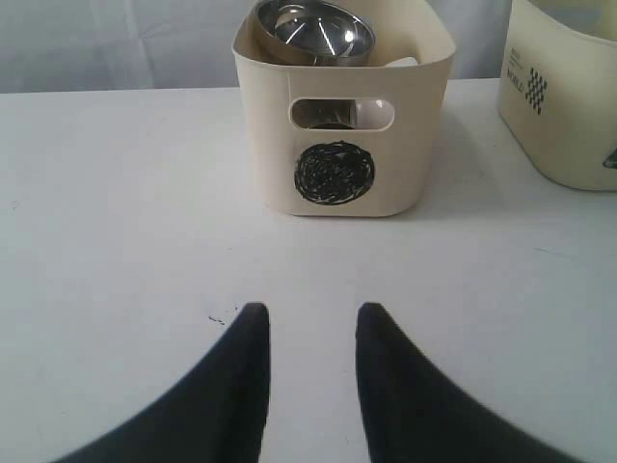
[request] To line the hand up with the shiny steel bowl @ column 303, row 33, how far left or right, and how far up or down?
Options: left 0.5 cm; up 7.0 cm | left 0.5 cm; down 7.0 cm
[reply] left 0.5 cm; up 7.0 cm
[request] Estimate depth: the circle-marked bin @ column 364, row 173.
Options: 37.9 cm | 19.2 cm
[reply] 37.9 cm
[request] how far ahead of the gripper tips is the shiny steel bowl @ column 303, row 33 along its axis
Options: 41.0 cm | 28.8 cm
[reply] 41.0 cm
[request] Is the arm lined up on the circle-marked bin @ column 364, row 173, give or take 3 cm?
Options: No | Yes
[reply] No
